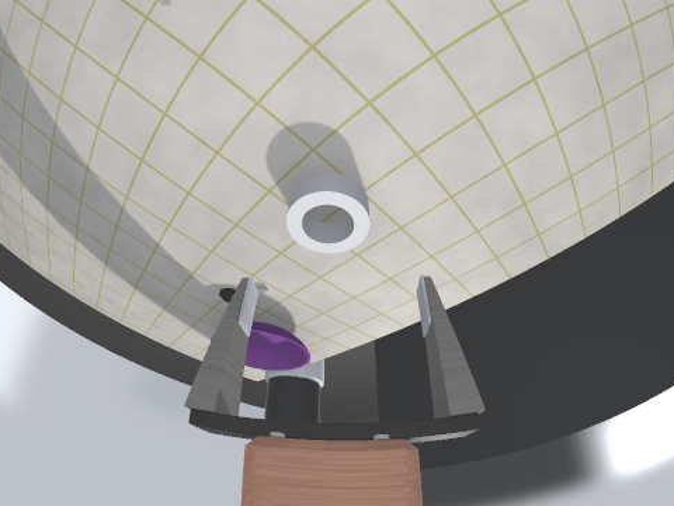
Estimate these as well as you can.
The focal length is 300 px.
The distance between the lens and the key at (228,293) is 0.27 meters.
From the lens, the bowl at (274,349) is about 0.36 meters away.
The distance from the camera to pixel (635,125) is 0.12 meters.
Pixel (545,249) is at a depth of 0.22 meters.
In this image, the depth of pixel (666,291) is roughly 0.30 meters.
